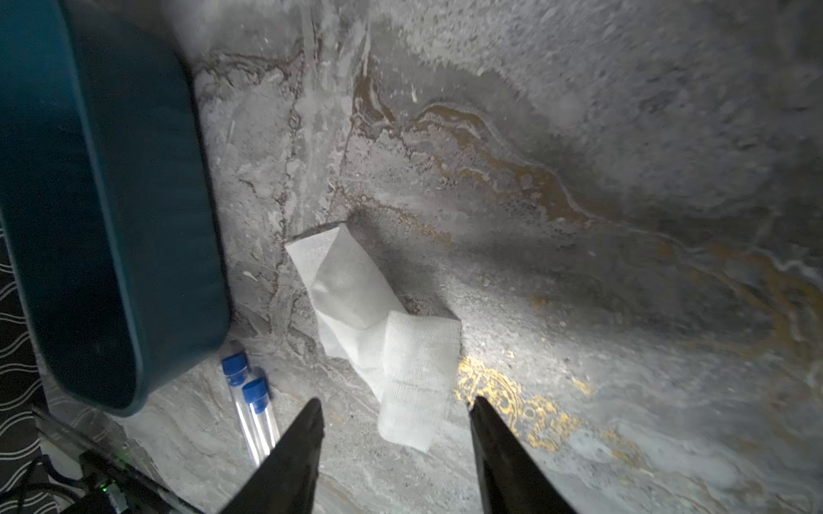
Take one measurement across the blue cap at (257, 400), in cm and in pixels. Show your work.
Physical size ≈ 2.4 cm
Edge pixels: (253, 380), (260, 413)
Size in pixels = √((260 − 253)² + (413 − 380)²) = 34 px
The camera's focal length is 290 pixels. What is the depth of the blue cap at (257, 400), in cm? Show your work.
Depth = focal length × physical size / size in pixels = 290 × 2.4 / 34 = 20.5 cm
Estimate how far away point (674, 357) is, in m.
0.112
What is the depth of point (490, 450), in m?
0.076
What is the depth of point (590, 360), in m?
0.124
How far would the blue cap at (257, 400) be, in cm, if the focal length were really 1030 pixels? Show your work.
Depth = focal length × physical size / size in pixels = 1030 × 2.4 / 34 = 72.7 cm
